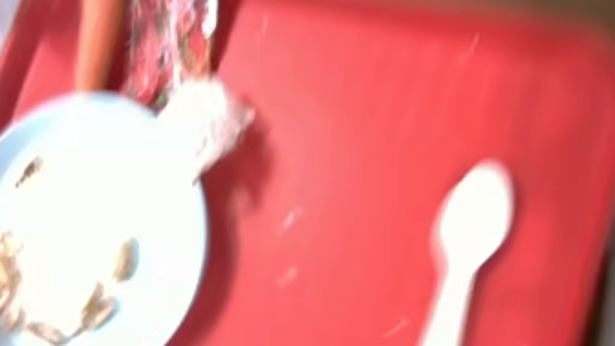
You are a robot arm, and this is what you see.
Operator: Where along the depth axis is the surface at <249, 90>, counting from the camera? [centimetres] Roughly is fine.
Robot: The camera is 38 cm from the surface at <249, 90>.
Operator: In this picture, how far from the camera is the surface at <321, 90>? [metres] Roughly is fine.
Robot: It's roughly 0.36 m from the lens.
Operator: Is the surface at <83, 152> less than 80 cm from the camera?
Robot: yes
